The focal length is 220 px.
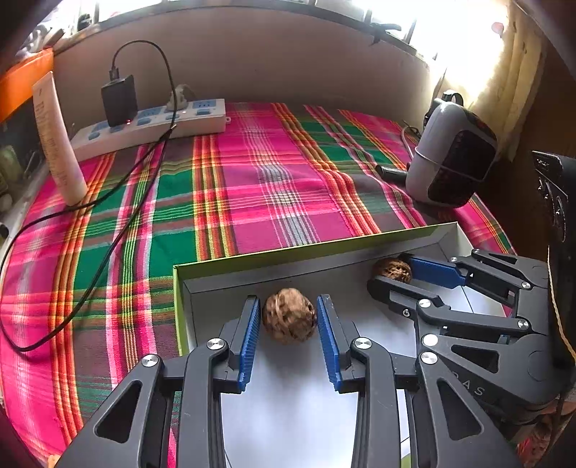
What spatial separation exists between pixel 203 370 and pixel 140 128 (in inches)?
11.11

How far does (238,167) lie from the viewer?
0.689ft

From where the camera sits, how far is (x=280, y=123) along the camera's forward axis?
0.960 feet

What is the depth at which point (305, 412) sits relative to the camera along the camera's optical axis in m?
0.100

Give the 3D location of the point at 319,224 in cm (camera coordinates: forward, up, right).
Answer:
(18.5, 1.7, 2.6)

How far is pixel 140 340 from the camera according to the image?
0.106m

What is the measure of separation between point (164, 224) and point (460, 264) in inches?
8.89

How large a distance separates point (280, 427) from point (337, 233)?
0.149 m

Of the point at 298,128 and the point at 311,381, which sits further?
the point at 298,128

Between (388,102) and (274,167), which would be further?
(388,102)

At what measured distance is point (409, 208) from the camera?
0.226 m

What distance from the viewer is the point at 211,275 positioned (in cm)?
12.0

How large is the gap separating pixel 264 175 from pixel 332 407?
202 millimetres

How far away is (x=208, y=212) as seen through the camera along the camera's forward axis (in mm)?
171

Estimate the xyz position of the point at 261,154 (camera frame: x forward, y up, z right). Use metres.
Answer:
(0.233, 0.101, -0.029)

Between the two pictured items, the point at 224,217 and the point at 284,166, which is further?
the point at 284,166

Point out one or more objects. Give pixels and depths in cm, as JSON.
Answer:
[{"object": "box", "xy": [187, 284], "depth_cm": 12.0}]

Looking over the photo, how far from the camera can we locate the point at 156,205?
167 mm
